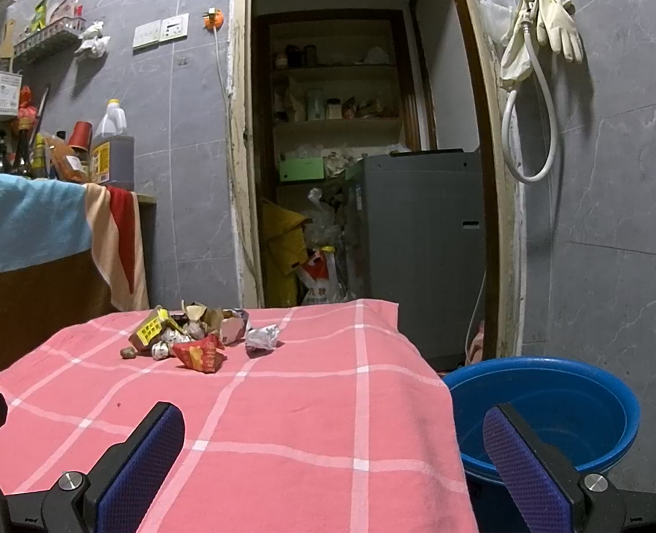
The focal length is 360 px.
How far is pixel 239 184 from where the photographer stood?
85.8cm

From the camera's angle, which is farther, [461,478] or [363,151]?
[363,151]

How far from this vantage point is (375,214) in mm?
1221

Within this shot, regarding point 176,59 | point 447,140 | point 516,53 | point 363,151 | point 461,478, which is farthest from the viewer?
point 363,151

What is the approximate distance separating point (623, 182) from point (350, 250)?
1.192m

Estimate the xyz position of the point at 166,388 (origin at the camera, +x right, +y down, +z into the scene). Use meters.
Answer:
(-0.139, 0.102, 0.272)

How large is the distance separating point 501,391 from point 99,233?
2.397 feet

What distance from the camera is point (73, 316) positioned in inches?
19.00

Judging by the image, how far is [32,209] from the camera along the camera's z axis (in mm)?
380

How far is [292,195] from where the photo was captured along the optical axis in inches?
78.87

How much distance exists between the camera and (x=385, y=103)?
6.780ft

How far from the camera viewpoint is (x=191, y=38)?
31.31 inches

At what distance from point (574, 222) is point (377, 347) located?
750mm

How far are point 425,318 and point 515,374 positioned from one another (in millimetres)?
835

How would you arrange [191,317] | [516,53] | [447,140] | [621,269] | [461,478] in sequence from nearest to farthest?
[461,478] → [191,317] → [621,269] → [516,53] → [447,140]

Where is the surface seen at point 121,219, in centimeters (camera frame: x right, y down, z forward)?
(-41.9, -10.3, 64.1)

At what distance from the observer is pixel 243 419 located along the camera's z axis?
0.751 feet

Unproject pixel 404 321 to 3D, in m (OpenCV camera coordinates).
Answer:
(0.277, 0.199, 1.274)

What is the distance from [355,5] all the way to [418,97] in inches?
31.99

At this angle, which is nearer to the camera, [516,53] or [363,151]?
[516,53]

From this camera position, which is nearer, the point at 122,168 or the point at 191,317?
the point at 191,317

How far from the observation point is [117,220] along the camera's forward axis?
2.066 ft

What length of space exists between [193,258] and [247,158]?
0.289m
